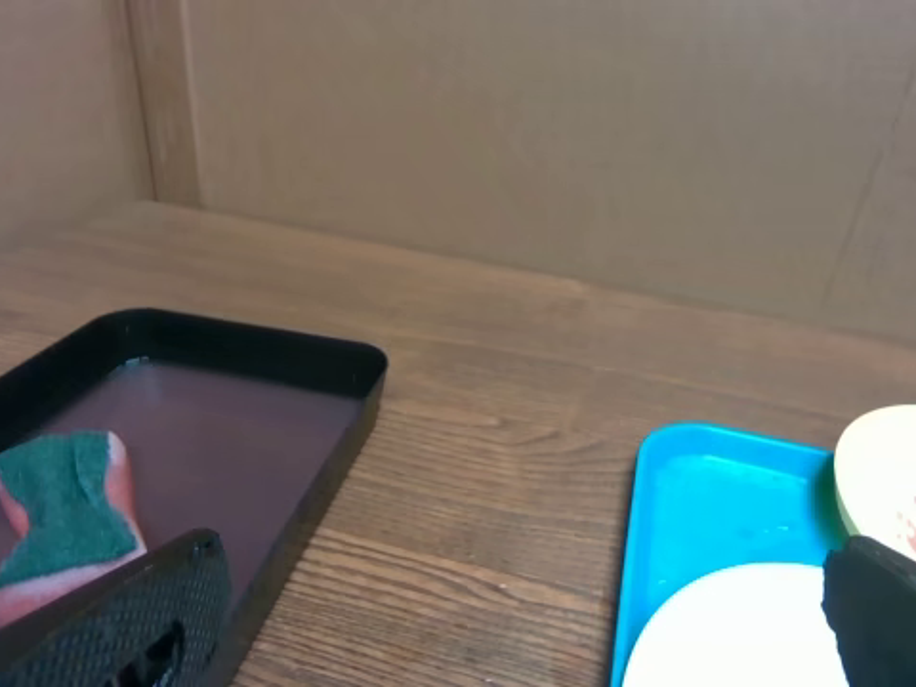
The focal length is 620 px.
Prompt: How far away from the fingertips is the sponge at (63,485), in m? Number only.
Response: 0.278

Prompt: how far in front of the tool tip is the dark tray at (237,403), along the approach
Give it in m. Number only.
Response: 0.257

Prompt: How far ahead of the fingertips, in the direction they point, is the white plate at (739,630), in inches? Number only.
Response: 4.9

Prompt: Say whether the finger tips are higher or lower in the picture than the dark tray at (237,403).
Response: lower

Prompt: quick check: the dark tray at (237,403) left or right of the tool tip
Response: left

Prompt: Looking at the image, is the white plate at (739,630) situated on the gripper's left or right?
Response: right

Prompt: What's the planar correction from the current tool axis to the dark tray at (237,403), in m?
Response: left: 0.182; down: 0.129

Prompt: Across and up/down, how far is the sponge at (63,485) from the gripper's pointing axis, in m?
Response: left: 0.210; down: 0.106

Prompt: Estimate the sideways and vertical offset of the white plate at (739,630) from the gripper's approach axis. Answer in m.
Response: right: 0.096; down: 0.169

